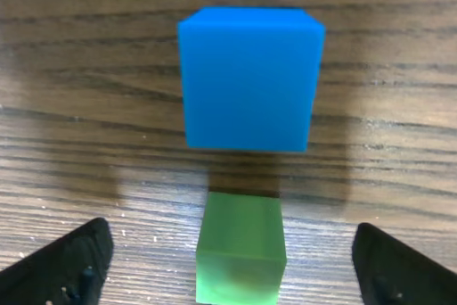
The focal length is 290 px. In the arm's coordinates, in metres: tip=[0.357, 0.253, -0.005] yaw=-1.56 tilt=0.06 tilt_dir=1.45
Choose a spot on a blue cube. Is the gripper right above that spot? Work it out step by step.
Blue cube: pixel (249, 78)
Where the gripper would land: (231, 237)
Error right in the picture ~ 0.004 m
Error up in the picture ~ 0.059 m
Picture right, in the arm's axes = (cos(yaw), sin(yaw)) = (cos(-1.56), sin(-1.56)) = (0.011, -1.000)
Picture up, in the arm's axes = (-sin(yaw), cos(yaw)) = (1.000, 0.011)
Move = error right * picture right + error up * picture up = 0.004 * (0.011, -1.000) + 0.059 * (1.000, 0.011) = (0.059, -0.003) m
Target = tip + move = (0.357, 0.253) + (0.059, -0.003) = (0.416, 0.250) m
Length of the move = sqrt(0.059**2 + (-0.003)**2) = 0.059 m
Lined up (within 0.02 m)? 0.059 >= 0.02, so no
